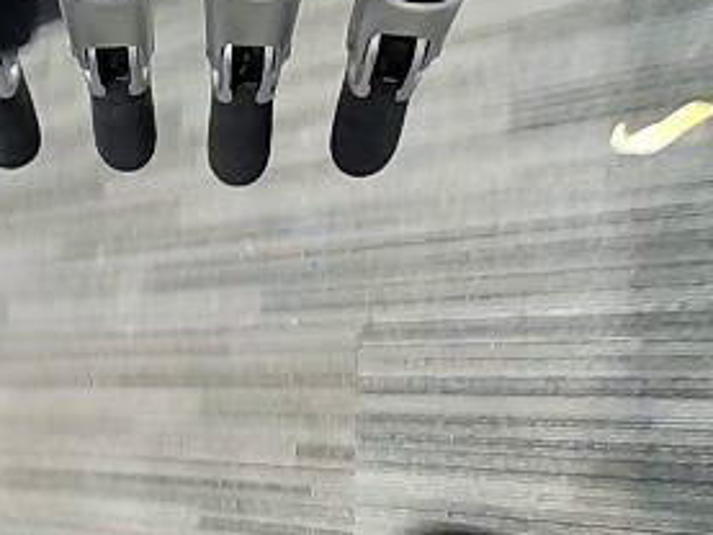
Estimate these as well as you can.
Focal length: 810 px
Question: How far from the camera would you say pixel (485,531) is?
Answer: 617 mm

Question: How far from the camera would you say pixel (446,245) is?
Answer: 682 mm

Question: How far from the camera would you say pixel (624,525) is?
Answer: 592 mm

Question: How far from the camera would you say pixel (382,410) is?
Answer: 664 mm

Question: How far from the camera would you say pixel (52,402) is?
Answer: 777 mm

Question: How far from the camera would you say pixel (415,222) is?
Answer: 695 mm

